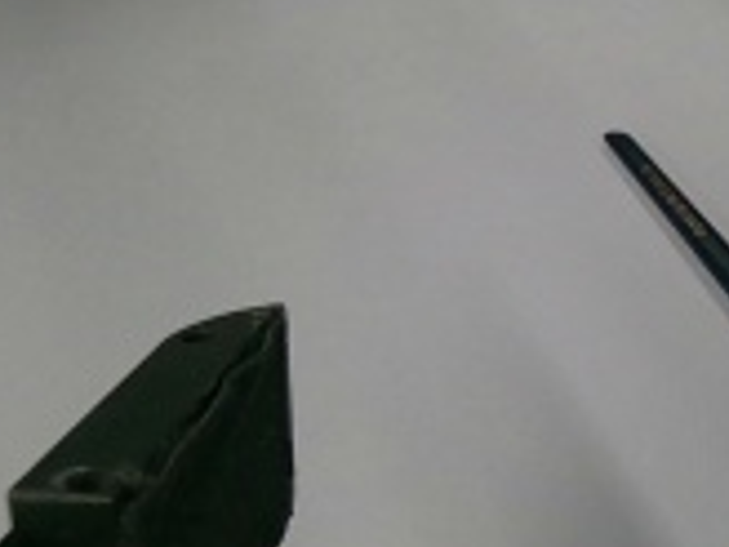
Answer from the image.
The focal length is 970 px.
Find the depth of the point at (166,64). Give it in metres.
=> Roughly 0.282 metres.
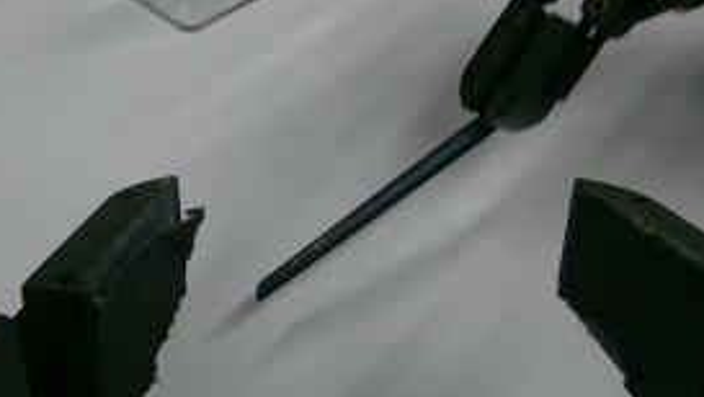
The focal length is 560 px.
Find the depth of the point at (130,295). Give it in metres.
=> Roughly 0.075 metres.
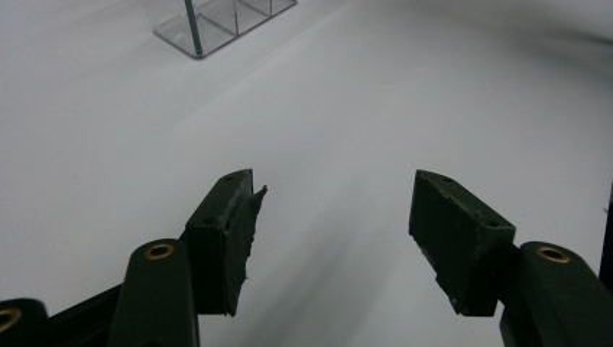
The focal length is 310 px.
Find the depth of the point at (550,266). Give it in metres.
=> Roughly 0.062 metres.
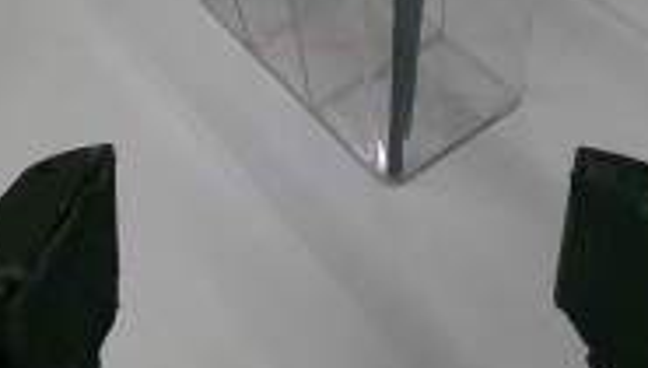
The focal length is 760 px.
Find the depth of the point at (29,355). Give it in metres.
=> Roughly 0.068 metres.
